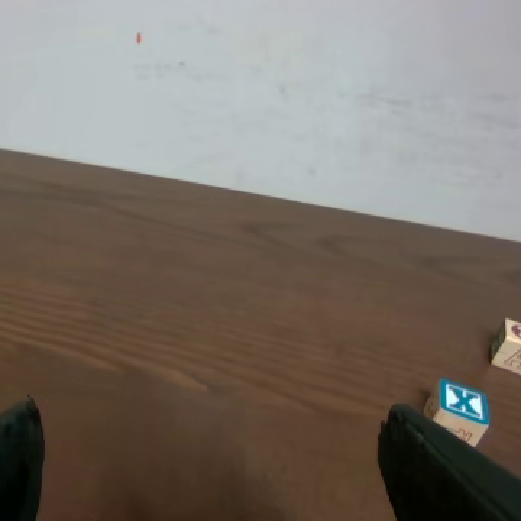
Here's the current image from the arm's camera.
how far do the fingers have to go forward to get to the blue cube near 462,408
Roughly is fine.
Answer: Approximately 15 cm
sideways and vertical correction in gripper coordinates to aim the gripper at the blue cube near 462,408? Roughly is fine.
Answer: 16 cm right, then 14 cm down
